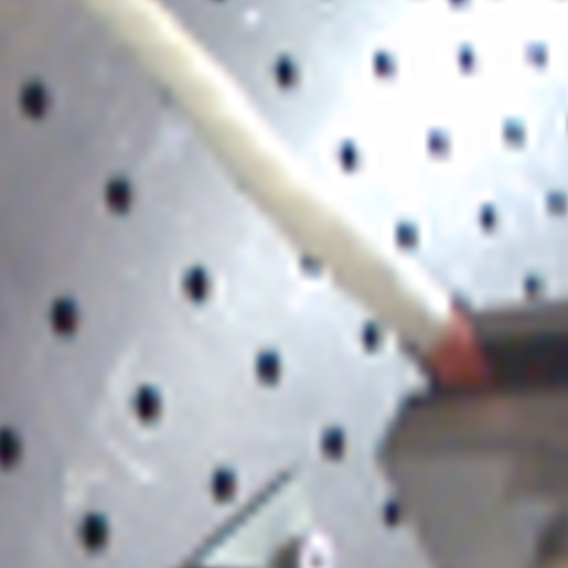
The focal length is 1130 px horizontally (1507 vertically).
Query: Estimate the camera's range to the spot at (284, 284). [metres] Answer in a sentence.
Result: The estimated depth of the spot at (284, 284) from the camera is 0.272 metres.
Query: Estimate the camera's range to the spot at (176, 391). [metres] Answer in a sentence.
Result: The estimated depth of the spot at (176, 391) from the camera is 0.249 metres.
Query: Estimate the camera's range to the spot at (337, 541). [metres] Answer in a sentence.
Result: The estimated depth of the spot at (337, 541) from the camera is 0.278 metres.
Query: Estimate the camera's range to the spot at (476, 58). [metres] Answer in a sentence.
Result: The estimated depth of the spot at (476, 58) from the camera is 0.326 metres.
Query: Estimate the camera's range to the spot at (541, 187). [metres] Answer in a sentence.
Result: The estimated depth of the spot at (541, 187) from the camera is 0.342 metres.
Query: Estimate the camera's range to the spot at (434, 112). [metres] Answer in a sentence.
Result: The estimated depth of the spot at (434, 112) from the camera is 0.312 metres.
